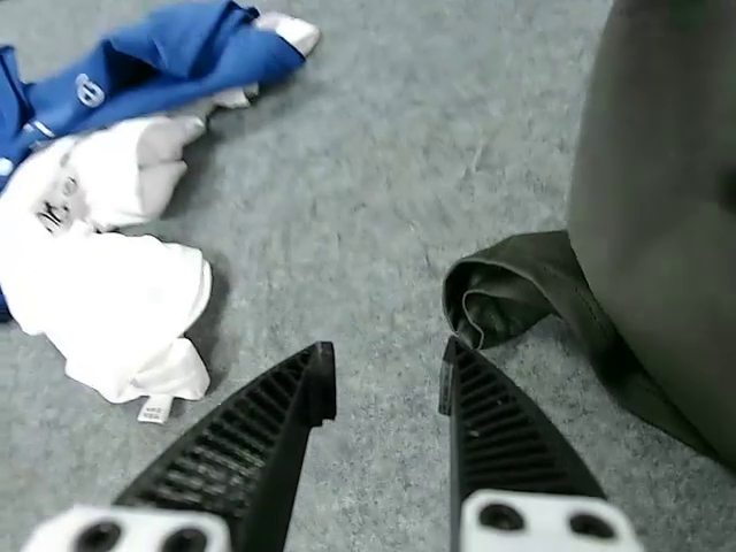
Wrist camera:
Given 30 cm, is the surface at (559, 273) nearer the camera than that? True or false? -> True.
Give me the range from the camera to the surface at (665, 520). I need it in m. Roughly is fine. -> Around 0.20 m.
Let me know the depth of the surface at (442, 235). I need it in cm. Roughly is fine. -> Roughly 27 cm.
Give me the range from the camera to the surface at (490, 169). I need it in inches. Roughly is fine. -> Looks like 11 in.
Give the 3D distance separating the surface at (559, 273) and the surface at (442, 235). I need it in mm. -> Close to 79 mm.
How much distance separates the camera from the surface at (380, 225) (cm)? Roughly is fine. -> 29 cm.
